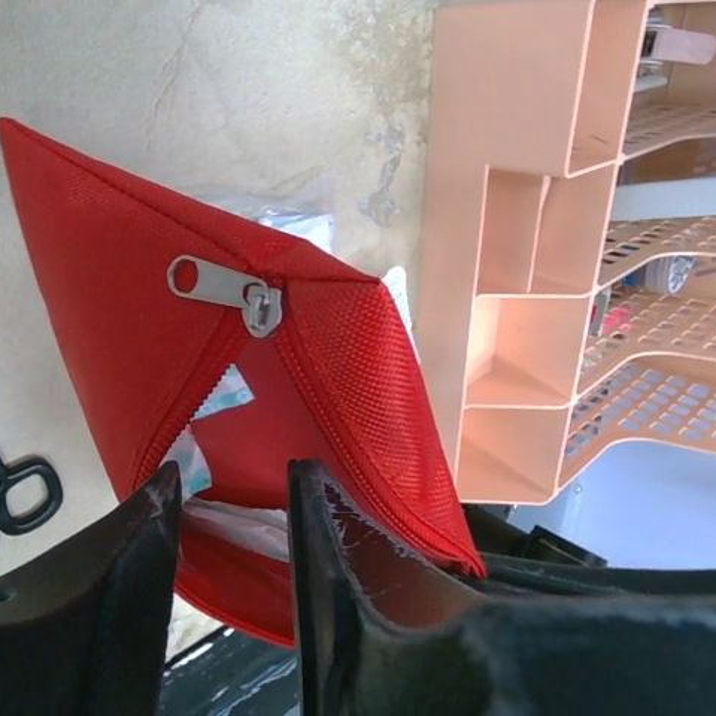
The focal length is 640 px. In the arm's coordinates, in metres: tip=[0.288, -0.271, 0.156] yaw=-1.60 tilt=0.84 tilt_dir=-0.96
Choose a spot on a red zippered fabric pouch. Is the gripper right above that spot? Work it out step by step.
Red zippered fabric pouch: at (145, 257)
Where the gripper would land: (234, 465)
Error right in the image ≈ -0.010 m
Error up in the image ≈ 0.048 m
Image right, in the arm's axes = (cos(yaw), sin(yaw)) = (cos(-1.60), sin(-1.60)) = (-0.029, -1.000)
Image up, in the arm's axes = (-sin(yaw), cos(yaw)) = (1.000, -0.029)
Move = error right × image right + error up × image up = -0.010 × (-0.029, -1.000) + 0.048 × (1.000, -0.029) = (0.048, 0.009) m
Goal = tip + move = (0.288, -0.271) + (0.048, 0.009) = (0.336, -0.262) m
Length of the move = √(0.048² + 0.009²) = 0.049 m
Lined up (within 0.02 m)? 0.049 ≥ 0.02, so no
